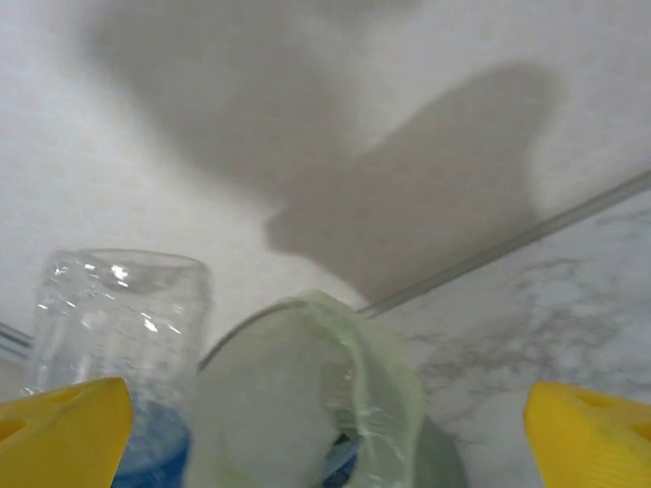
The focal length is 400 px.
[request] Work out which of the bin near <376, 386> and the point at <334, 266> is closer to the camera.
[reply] The bin near <376, 386> is closer to the camera.
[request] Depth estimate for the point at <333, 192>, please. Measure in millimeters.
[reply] Maybe 594 mm.
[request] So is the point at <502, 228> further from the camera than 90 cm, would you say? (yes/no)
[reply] No.
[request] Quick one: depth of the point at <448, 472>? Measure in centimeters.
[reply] It's 43.9 cm away.
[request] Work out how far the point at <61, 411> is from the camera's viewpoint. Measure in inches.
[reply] Roughly 2.9 in from the viewpoint.
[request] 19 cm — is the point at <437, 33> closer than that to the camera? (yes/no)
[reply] No.
